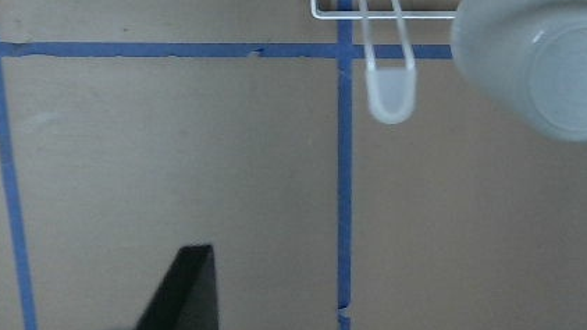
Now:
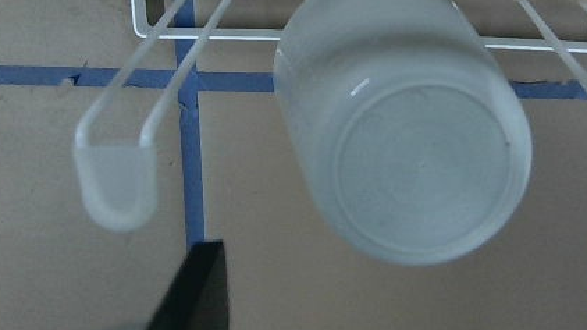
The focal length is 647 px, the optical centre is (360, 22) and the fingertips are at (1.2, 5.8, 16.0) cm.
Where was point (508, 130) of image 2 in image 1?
out of view
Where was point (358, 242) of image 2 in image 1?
[541, 125]
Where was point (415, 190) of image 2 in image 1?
[577, 92]
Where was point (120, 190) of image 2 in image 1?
[397, 97]
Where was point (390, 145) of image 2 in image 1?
[562, 65]
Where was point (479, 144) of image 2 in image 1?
out of view
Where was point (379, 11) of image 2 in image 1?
out of view
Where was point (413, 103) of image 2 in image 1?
[578, 39]
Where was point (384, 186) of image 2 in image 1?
[559, 90]
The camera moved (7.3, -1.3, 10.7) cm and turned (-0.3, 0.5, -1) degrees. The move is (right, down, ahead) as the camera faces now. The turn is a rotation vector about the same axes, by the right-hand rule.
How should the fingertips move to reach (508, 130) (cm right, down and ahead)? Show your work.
Same point in image 1: out of view, so can't triangulate
Depth by eye ≈ 15.7 cm
Right of the camera = (x − centre x) × depth / focal length = (508 − 360) × 15.7 / 647 = 3.6 cm
Down from the camera = (y − centre y) × depth / focal length = (130 − 22) × 15.7 / 647 = 2.6 cm
Offset = (right, down, depth) − fingertips = (3.6, 2.6, 15.7) − (1.2, 5.8, 16.0) = (2.4, -3.2, -0.3) cm
Is that point where the fingertips would close? no
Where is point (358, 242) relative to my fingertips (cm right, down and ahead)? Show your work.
Same point in image 1: (541, 125)
Lens distortion: small
Without the rotation = (541, 125) rotated by (0.3, -0.5, 1) degrees = (533, 124)
Parallax in x = 533 − 358 = 175 px
Pixels from centre = 533 − 360 = 173 px
Depth = (focal length × move right − pixels from centre × move ahead) / parallax = (647 × 7.3 − 173 × 10.7) / 175 = (4723.1 − 1851.1) / 175 = 2872 / 175 = 16.4 cm
Right of the camera = (x − centre x) × depth / focal length = (358 − 360) × 16.4 / 647 = -0.1 cm
Down from the camera = (y − centre y) × depth / focal length = (242 − 22) × 16.4 / 647 = 5.6 cm
Offset = (right, down, depth) − fingertips = (-0.1, 5.6, 16.4) − (1.2, 5.8, 16.0) = (-1.3, -0.2, 0.4) cm
Is that point where the fingertips would close? yes
